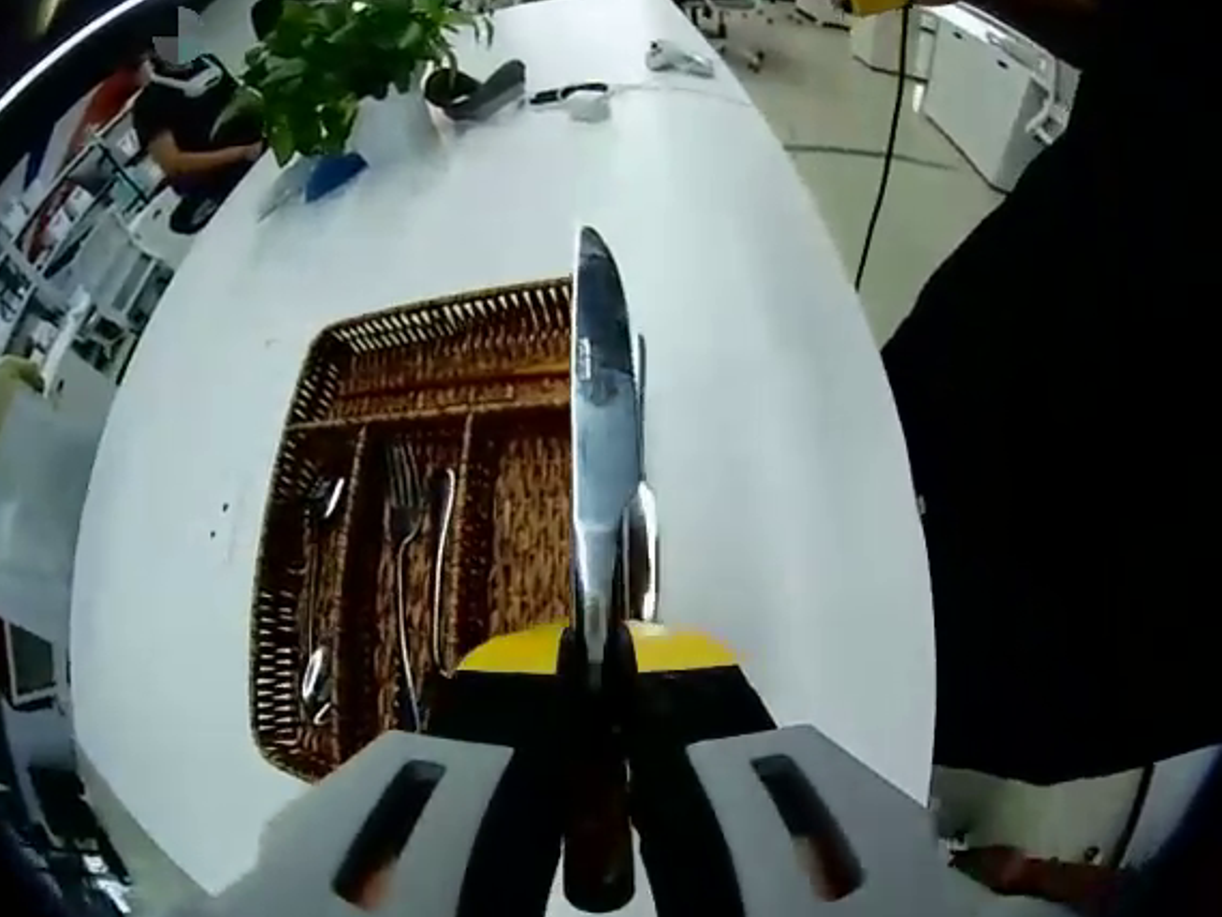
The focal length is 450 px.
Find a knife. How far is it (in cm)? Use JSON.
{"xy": [604, 357], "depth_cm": 13.3}
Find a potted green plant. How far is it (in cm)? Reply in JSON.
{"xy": [303, 89], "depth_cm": 37.1}
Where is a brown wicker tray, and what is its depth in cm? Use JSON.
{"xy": [460, 379], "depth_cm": 34.1}
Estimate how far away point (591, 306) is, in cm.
13.8
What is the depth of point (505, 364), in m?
0.339
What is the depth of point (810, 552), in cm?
24.5
